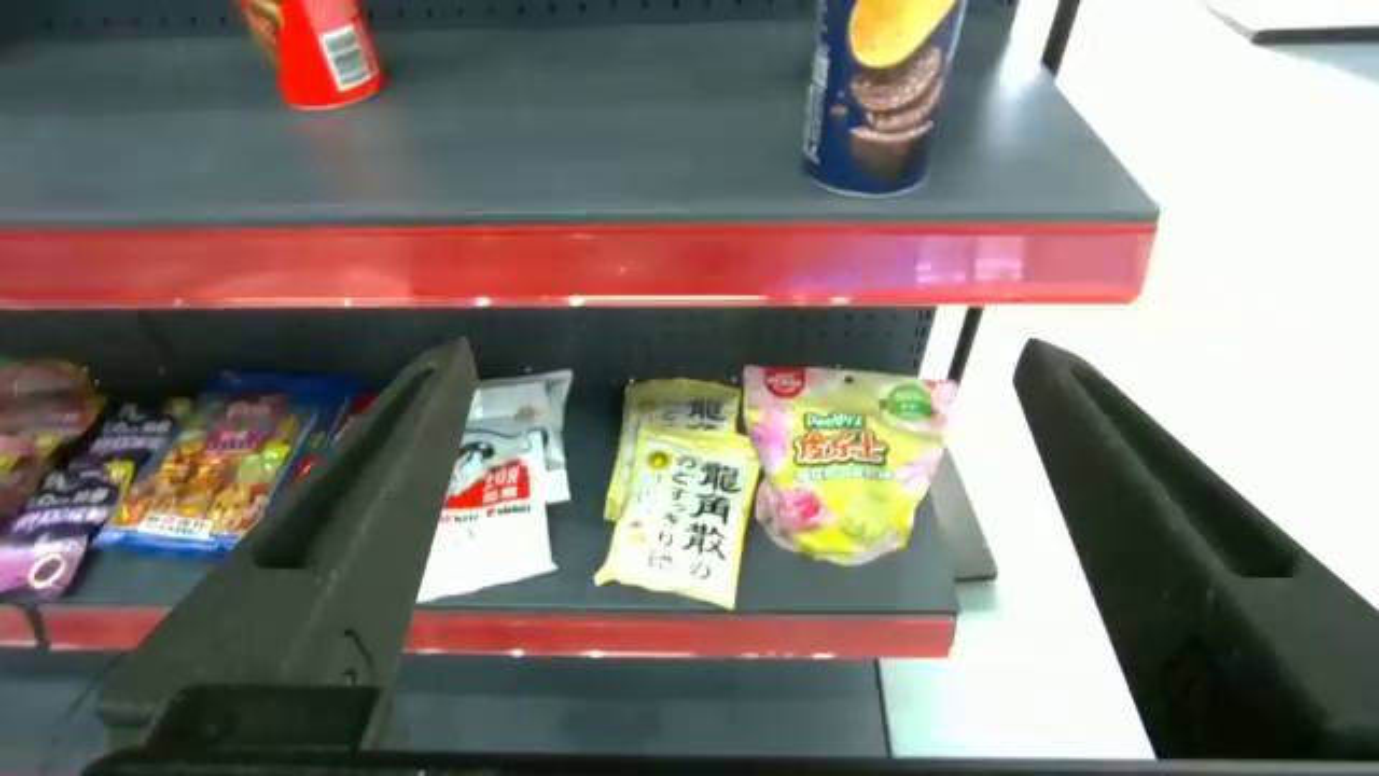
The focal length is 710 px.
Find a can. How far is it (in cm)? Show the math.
Pixel: (888, 39)
Edges: (808, 86), (937, 100)
Span in pixels = √((937 − 808)² + (100 − 86)²) = 130 px
Actual span ≈ 5.8 cm
Distance from the camera = focal length × actual span ÷ span in pixels = 710 × 5.8 ÷ 130 = 31.7 cm
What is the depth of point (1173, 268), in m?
1.89
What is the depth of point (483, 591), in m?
0.68
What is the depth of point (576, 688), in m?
1.04
